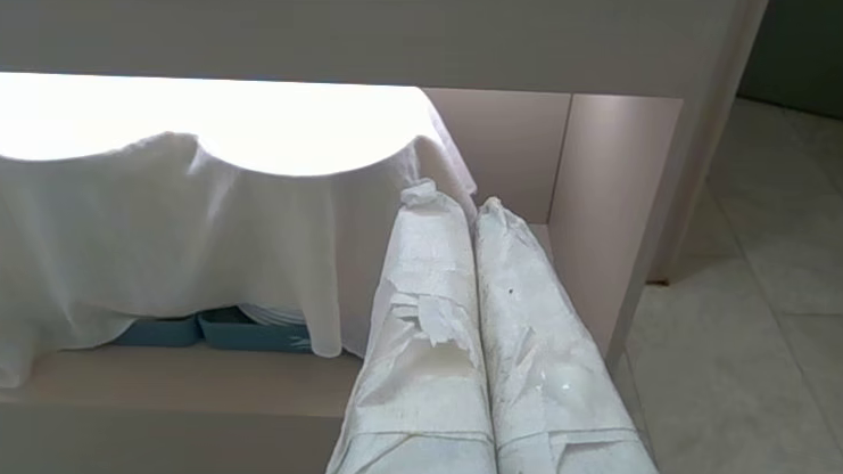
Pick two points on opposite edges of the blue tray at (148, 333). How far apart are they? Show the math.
Actual size ≈ 9.5 cm
Endpoints: (119, 336), (201, 330)
Size in the image = √((201 - 119)² + (336 - 330)²) = 82 px
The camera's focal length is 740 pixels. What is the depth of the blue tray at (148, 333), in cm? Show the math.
Distance from the camera = focal length · actual size / size in the image = 740 · 9.5 / 82 = 85.7 cm
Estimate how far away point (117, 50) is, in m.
0.528
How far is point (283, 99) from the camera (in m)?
0.783
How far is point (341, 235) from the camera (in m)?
0.737
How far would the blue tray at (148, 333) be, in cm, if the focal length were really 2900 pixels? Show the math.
Distance from the camera = focal length · actual size / size in the image = 2900 · 9.5 / 82 = 336.0 cm
